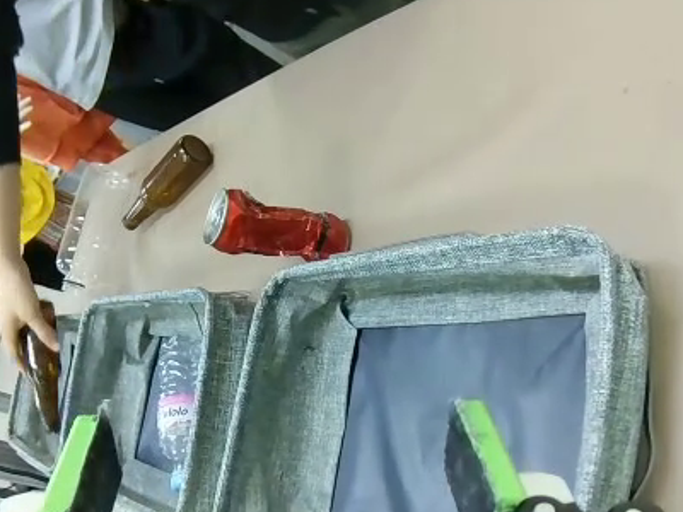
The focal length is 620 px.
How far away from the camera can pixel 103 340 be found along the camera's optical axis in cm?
72.4

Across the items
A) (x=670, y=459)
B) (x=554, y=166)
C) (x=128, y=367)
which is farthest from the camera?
(x=128, y=367)

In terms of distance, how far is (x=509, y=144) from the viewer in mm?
466

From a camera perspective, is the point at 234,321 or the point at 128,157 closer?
the point at 234,321

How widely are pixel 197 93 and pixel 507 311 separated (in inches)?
43.10

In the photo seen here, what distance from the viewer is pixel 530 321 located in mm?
392

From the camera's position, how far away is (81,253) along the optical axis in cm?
113.0

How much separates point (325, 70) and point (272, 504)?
46.8 cm

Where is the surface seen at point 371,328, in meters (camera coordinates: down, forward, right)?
(0.058, 0.493, 0.024)

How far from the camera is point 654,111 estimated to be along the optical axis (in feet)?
1.240

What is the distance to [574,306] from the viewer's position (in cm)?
36.7

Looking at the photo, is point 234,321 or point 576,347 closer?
point 576,347

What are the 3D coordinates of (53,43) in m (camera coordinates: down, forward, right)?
(-0.440, 1.115, -0.578)

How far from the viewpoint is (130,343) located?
2.444ft

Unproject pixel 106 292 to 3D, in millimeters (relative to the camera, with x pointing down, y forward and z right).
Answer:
(61, 969, -387)

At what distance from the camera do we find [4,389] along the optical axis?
2.197 meters

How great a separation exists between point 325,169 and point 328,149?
25 millimetres

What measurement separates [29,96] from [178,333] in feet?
2.622

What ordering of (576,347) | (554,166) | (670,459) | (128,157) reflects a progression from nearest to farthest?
(670,459) → (576,347) → (554,166) → (128,157)

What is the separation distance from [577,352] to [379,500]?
0.182m

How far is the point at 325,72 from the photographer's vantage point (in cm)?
68.7

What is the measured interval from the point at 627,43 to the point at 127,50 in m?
1.068

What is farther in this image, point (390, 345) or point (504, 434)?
point (390, 345)
